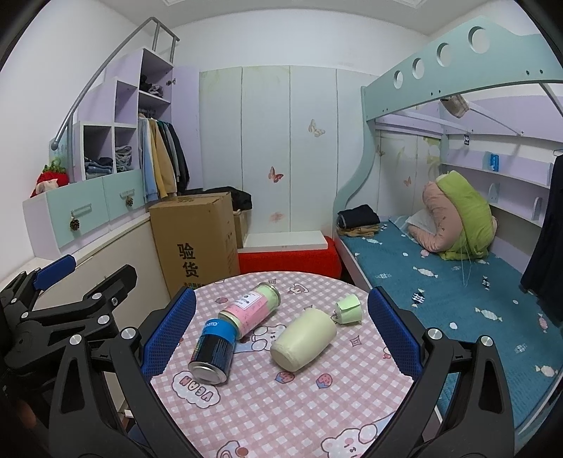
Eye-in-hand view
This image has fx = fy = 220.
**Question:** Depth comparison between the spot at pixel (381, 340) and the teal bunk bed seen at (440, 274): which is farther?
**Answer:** The teal bunk bed seen at (440, 274).

